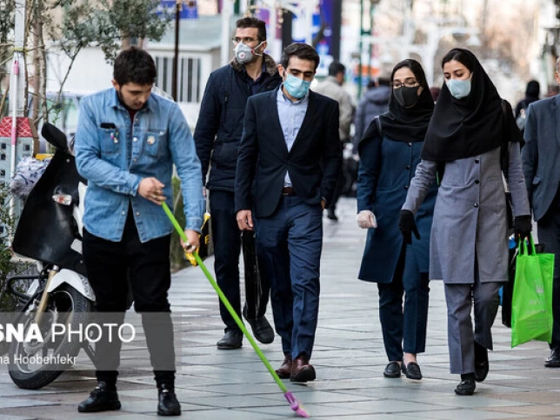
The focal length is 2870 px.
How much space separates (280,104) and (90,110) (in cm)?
321

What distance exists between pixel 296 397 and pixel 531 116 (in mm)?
4027

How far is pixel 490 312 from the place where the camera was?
53.3 feet

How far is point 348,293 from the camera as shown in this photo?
1072 inches

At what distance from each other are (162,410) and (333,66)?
1116 inches

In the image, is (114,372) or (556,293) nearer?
(114,372)

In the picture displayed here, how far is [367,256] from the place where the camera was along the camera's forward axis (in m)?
17.5

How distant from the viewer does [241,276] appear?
97.9 ft

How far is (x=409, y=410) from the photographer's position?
49.4 ft

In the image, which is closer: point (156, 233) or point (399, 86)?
point (156, 233)

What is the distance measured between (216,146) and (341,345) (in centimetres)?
169

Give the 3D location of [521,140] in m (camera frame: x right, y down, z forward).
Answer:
(1.38, -0.40, 16.45)

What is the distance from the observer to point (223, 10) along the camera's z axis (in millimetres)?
42470

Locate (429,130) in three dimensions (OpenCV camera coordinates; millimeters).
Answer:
(849, -456, 16342)

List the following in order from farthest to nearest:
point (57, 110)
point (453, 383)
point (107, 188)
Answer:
point (57, 110)
point (453, 383)
point (107, 188)

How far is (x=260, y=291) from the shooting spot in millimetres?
19344

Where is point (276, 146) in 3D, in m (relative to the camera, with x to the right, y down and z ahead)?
(-0.02, -0.38, 17.23)

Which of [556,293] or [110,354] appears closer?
[110,354]

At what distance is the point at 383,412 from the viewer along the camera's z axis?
14.9m

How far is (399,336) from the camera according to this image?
1758 centimetres

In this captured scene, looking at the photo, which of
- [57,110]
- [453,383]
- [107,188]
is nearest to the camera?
[107,188]

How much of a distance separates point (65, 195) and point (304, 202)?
1.66 meters

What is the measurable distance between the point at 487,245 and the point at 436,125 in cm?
74
